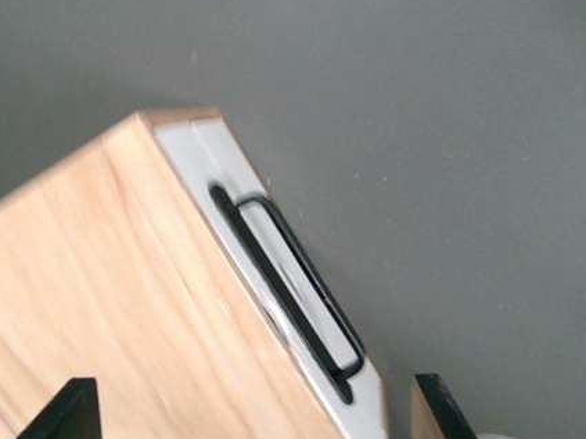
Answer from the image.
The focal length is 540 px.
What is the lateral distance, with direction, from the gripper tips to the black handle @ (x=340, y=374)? 4.9 centimetres to the right.
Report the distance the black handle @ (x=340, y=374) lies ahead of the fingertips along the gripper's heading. About 25.3 centimetres.
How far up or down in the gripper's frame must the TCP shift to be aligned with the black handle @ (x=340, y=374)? 9.2 centimetres down.
